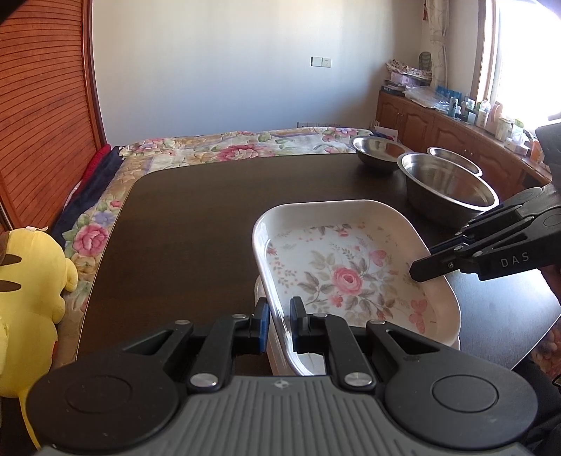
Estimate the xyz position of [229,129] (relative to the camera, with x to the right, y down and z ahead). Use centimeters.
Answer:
(-44.9, -96.1, 202.8)

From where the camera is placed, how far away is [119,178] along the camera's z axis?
0.884 m

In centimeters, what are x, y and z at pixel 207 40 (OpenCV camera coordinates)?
(-57.4, -155.9, 149.0)

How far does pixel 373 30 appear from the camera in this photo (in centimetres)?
160.7

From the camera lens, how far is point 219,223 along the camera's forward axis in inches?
12.54

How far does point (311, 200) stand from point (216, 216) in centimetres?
13.4

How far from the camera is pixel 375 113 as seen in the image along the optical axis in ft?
7.099

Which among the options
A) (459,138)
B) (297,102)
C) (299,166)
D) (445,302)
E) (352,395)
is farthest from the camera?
(297,102)

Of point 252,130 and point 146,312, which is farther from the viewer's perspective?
point 252,130

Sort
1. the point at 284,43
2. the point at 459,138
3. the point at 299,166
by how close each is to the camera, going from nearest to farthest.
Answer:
the point at 299,166, the point at 459,138, the point at 284,43

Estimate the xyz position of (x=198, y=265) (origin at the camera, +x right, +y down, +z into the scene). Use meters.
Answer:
(-0.088, 0.022, 0.263)

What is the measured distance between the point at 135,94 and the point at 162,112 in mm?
294

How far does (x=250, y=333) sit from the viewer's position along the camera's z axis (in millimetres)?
99

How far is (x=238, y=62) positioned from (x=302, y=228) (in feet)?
6.710

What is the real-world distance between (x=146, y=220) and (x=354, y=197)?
30.2 cm

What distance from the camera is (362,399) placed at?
0.163 ft

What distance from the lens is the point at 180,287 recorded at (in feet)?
0.789

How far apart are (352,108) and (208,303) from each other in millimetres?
2381

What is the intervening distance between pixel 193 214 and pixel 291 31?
2.069 m

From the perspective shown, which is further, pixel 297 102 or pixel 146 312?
pixel 297 102

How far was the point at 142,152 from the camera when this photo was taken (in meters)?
1.109

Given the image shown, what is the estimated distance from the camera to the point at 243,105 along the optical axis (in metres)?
1.919

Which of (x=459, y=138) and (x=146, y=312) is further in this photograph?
(x=459, y=138)
